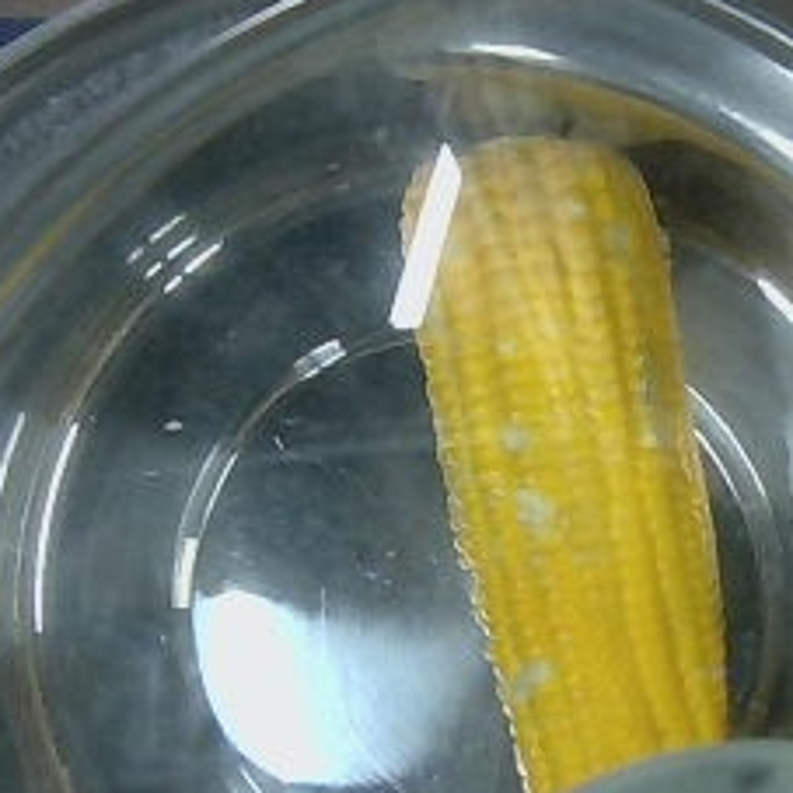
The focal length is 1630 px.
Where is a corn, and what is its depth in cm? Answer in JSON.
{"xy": [546, 323], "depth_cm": 29.4}
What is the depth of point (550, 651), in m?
0.305
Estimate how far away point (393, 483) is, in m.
0.305
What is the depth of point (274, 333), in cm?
28.7
